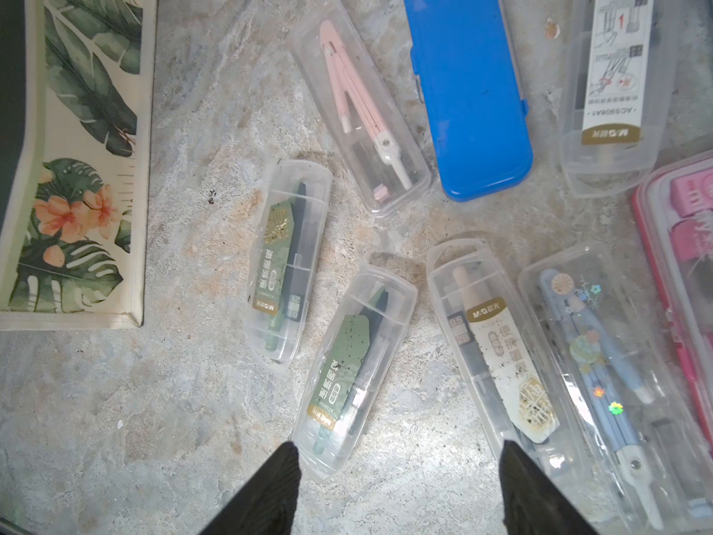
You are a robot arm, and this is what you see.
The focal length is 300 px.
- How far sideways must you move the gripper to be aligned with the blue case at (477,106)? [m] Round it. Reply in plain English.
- Measured sideways from the fingers, the position of the blue case at (477,106) is 0.05 m to the right.
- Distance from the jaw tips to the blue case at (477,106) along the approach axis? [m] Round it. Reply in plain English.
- Along the gripper's pointing direction, the blue case at (477,106) lies ahead of the fingertips by 0.13 m.
